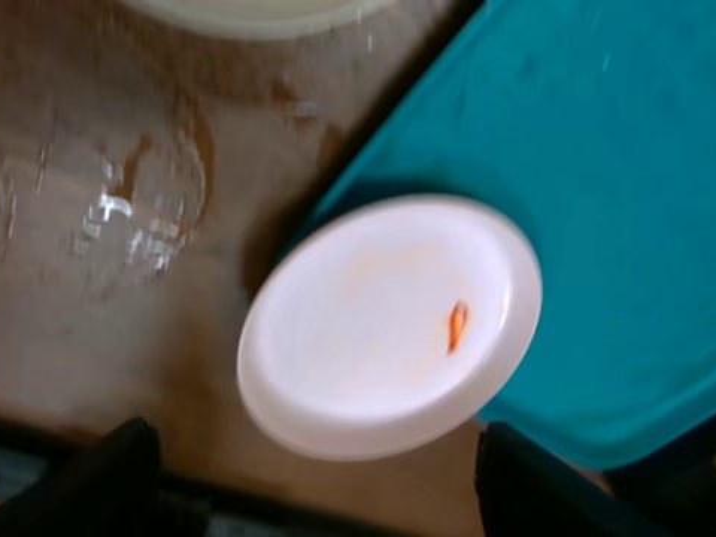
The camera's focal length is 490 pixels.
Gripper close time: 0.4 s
### Estimate the camera's range to the tray at (631, 164). I need it in millimetres.
283 mm

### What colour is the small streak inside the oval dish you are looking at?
The small streak in the dish is orange-red.

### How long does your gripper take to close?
0.4 seconds

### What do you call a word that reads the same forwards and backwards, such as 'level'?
A word that reads the same in both directions is called a palindrome.

### Calculate the distance from the tray at (631, 164) to the point at (51, 373). I need it in millimetres.
363 mm

### Which would the camera see as farther away: the point at (607, 334) or the point at (619, 230)?
The point at (607, 334)

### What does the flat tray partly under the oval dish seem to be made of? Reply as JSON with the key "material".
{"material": "plastic"}

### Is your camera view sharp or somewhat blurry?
The view is somewhat blurry, with soft edges on most things.

